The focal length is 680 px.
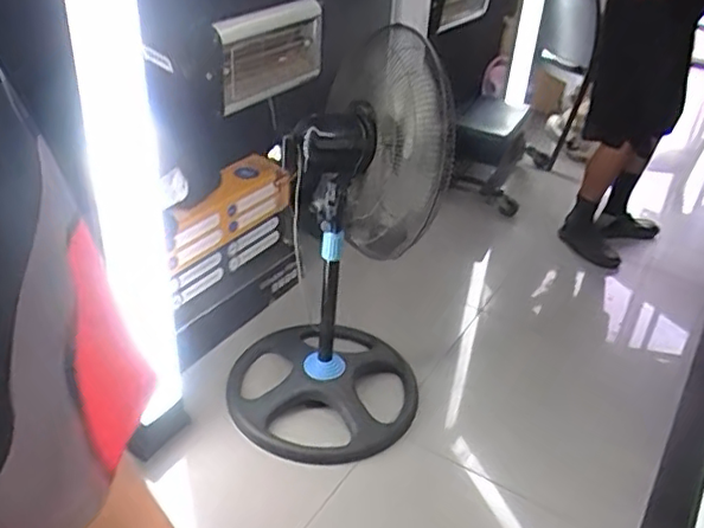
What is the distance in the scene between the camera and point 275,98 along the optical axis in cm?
192.0

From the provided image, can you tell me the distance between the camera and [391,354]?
1845 mm

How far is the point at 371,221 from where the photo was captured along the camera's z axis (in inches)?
70.40

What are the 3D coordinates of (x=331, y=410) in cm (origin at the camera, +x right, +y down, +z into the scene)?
(-5.0, 35.5, 164.5)

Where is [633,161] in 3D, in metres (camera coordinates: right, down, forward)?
(0.926, -0.337, 2.233)

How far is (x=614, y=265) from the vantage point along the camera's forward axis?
249.6 centimetres

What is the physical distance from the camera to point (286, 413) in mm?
1695

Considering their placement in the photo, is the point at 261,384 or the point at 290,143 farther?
the point at 261,384

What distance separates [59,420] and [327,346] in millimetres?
1505

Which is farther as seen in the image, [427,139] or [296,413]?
[296,413]

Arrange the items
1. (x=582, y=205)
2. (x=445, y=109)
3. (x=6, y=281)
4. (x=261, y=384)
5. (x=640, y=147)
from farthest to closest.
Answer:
1. (x=582, y=205)
2. (x=640, y=147)
3. (x=261, y=384)
4. (x=445, y=109)
5. (x=6, y=281)

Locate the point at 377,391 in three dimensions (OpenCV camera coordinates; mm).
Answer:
(65, 327, 1745)

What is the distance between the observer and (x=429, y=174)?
1333 mm

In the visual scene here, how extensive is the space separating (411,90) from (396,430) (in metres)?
0.789

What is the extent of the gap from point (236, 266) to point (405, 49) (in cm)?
77.8

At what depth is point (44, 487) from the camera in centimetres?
27.6

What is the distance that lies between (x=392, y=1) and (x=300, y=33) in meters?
0.380

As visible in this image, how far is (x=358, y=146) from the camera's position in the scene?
1453 mm

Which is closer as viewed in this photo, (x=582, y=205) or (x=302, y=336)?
(x=302, y=336)

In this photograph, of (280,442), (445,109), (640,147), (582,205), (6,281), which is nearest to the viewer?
(6,281)

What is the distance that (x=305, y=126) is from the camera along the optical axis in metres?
1.385

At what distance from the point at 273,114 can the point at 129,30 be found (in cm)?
80.1

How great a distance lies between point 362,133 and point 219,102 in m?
0.353
